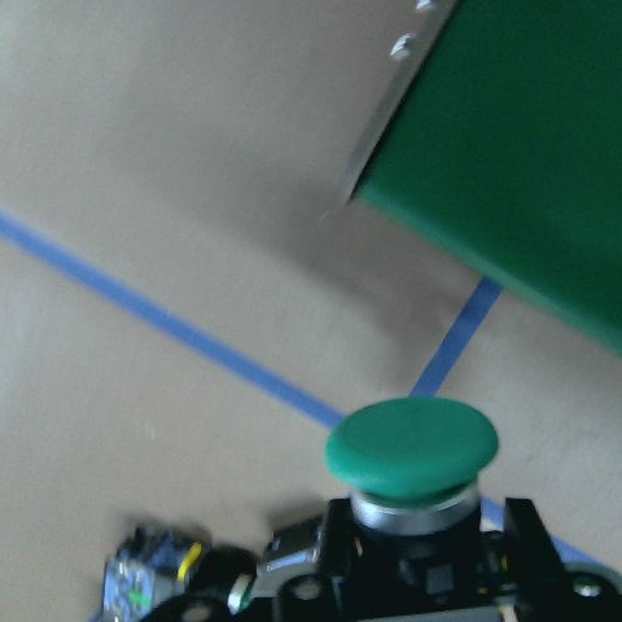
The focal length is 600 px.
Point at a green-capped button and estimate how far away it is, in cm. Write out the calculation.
Location: (404, 450)
Endpoints: (327, 450), (496, 450)
Apparent size = 496 - 327 = 169 px
True size ≈ 4.1 cm
Distance from the camera = focal length * true size / apparent size = 600 * 4.1 / 169 = 14.6 cm
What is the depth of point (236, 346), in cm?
27.3
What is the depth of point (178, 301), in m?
0.270
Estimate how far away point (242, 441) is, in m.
0.285
